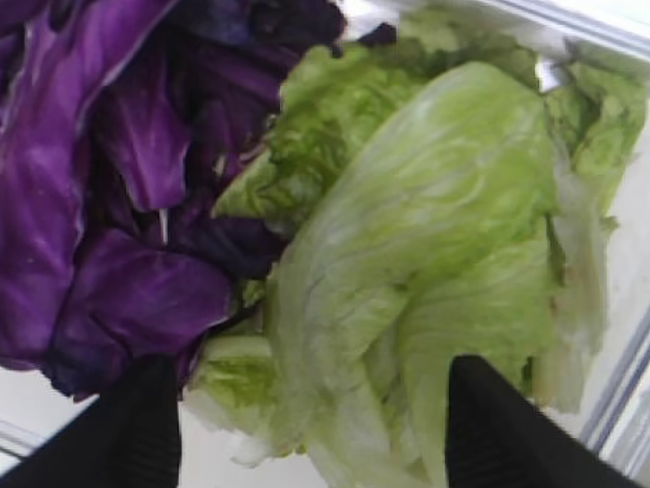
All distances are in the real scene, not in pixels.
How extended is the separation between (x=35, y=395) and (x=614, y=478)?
18.6cm

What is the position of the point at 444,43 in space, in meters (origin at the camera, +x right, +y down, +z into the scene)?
(0.028, -0.047, 0.159)

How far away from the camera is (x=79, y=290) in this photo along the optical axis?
17.2 cm

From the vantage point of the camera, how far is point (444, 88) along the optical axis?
0.137 m

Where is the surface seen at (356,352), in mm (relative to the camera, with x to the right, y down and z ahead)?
(7, 24, 153)

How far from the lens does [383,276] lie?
14.7 cm

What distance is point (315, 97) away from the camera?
0.505ft

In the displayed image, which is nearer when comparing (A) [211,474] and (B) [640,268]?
(A) [211,474]

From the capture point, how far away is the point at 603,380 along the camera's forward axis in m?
0.194

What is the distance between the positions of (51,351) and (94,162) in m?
0.050

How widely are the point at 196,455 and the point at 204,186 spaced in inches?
3.85

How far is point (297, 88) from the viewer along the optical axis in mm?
152

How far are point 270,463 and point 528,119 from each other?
133mm

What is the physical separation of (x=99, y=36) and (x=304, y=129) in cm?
5.0

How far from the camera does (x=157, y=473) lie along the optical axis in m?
0.081

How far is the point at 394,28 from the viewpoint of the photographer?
0.164m

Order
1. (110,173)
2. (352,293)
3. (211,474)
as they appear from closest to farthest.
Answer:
1. (211,474)
2. (352,293)
3. (110,173)

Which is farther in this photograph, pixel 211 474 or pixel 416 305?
pixel 416 305

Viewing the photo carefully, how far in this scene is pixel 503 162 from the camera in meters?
0.138

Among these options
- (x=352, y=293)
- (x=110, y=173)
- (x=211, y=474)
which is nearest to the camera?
(x=211, y=474)

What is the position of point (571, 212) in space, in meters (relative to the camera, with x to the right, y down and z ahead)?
(0.054, -0.007, 0.150)

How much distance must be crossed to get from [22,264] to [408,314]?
0.309ft
